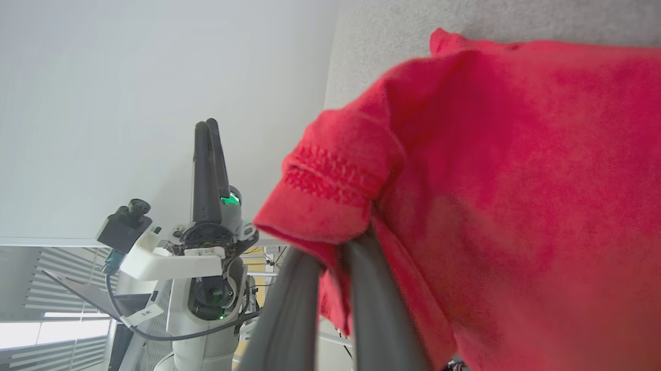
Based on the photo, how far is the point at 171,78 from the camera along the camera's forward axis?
0.558 metres

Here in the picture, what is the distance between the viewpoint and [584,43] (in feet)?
0.348

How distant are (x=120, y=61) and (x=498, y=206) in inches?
27.29

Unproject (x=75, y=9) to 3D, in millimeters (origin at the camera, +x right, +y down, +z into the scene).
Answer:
(-490, -338, 486)

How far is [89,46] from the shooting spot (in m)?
0.505

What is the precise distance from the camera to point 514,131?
0.406 ft

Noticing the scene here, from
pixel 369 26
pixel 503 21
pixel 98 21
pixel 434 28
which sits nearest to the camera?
pixel 503 21

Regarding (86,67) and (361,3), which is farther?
(86,67)

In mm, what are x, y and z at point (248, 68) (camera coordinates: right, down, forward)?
(-181, -262, 594)

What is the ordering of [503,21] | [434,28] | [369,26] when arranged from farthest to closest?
1. [369,26]
2. [434,28]
3. [503,21]

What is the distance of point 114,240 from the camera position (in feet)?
0.812

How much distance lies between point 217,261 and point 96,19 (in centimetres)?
59.6

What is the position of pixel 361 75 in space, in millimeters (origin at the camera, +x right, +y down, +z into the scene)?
(38, -136, 329)

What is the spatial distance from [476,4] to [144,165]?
2.151 feet

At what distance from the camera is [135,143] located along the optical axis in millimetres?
568

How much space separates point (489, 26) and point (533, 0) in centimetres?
2.6

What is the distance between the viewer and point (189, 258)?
221 mm

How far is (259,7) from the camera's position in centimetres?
57.2

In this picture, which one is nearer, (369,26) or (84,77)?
(369,26)

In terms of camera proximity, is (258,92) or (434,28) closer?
(434,28)

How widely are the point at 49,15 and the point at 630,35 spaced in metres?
0.802

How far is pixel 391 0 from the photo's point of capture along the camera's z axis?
0.264 m

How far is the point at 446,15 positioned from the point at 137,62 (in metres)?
0.604
